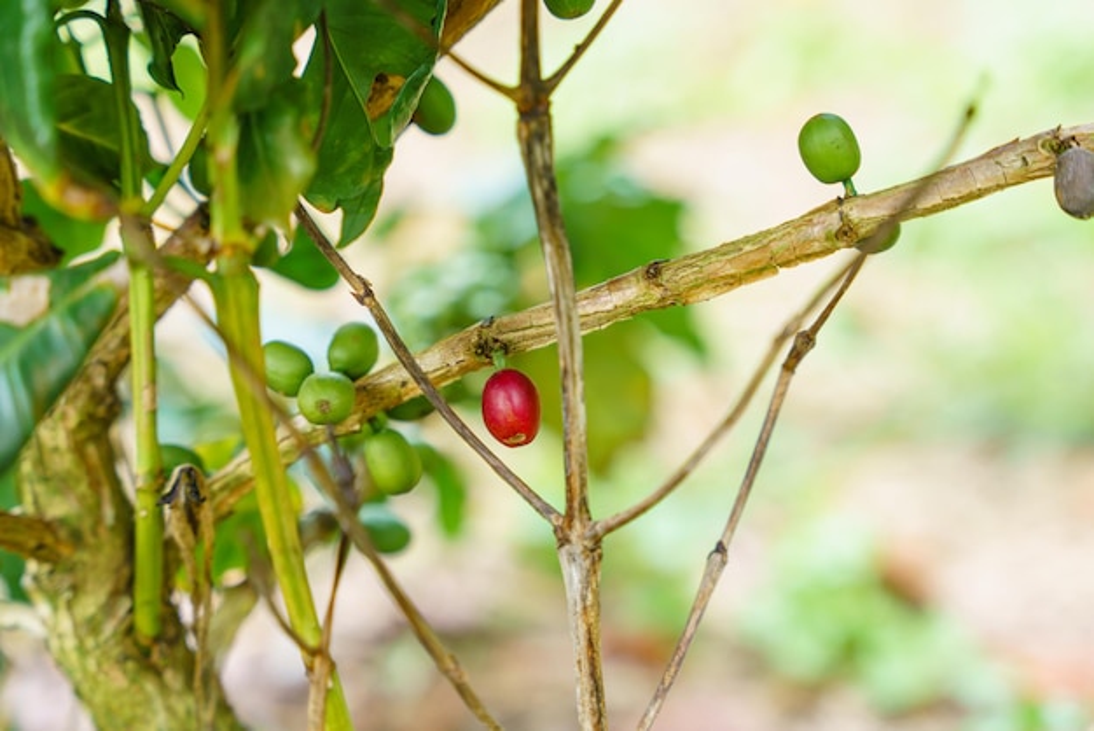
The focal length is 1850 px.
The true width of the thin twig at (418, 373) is 0.003 meters.
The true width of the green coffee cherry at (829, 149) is 0.012 meters.
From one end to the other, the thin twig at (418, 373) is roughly 0.086 meters.
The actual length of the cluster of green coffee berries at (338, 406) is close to 0.053 meters.
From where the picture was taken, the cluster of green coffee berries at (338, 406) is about 0.410 meters away.
